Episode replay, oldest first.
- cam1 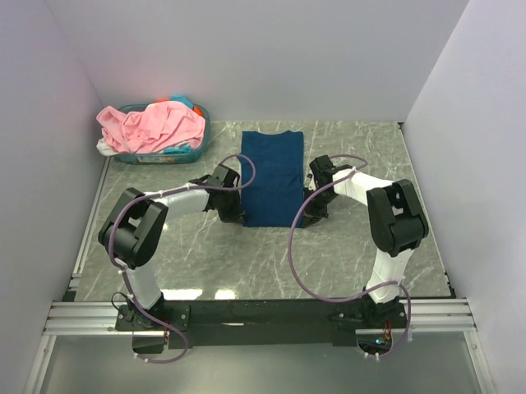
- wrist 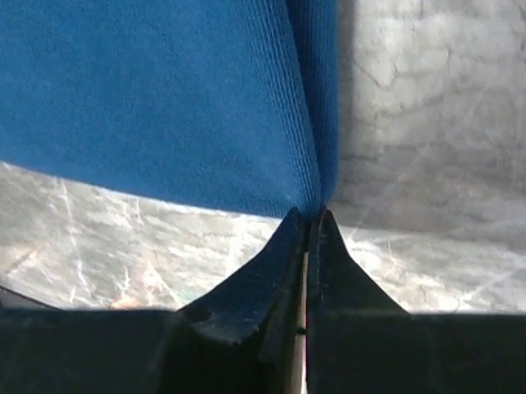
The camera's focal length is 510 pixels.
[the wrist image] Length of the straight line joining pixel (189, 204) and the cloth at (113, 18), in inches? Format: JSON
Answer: {"value_in": 3}
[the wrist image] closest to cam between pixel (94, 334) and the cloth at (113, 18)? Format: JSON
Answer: {"value": "pixel (94, 334)"}
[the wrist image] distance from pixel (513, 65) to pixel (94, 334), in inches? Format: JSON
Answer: {"value_in": 3}
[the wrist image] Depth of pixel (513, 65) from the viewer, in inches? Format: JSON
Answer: {"value_in": 3}
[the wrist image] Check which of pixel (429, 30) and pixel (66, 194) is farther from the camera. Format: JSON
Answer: {"value": "pixel (66, 194)"}
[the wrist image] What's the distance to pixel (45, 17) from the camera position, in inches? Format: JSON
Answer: {"value_in": 5}
